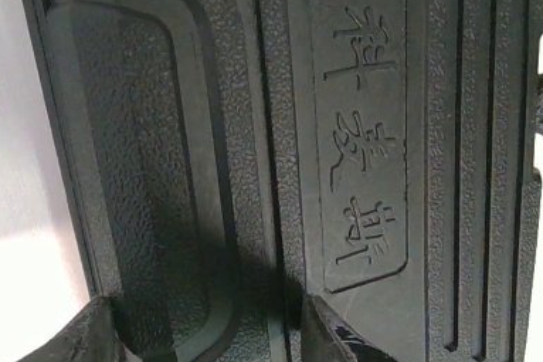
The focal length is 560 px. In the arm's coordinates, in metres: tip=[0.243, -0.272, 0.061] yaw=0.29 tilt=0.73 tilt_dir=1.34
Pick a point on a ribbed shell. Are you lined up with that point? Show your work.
Ribbed shell: at (384, 114)
Going straight down, the gripper lands at: (211, 313)
Error right in the image ≈ 0.041 m
Error up in the image ≈ 0.051 m
Image right, in the arm's axes = (cos(yaw), sin(yaw)) = (cos(0.29), sin(0.29)) = (0.958, 0.286)
Image up, in the arm's axes = (-sin(yaw), cos(yaw)) = (-0.286, 0.958)
Move = error right × image right + error up × image up = 0.041 × (0.958, 0.286) + 0.051 × (-0.286, 0.958) = (0.025, 0.061) m
Goal = tip + move = (0.243, -0.272) + (0.025, 0.061) = (0.268, -0.211) m
Distance to move = √(0.025² + 0.061²) = 0.066 m
Lined up (within 0.02 m)? 0.066 ≥ 0.02, so no
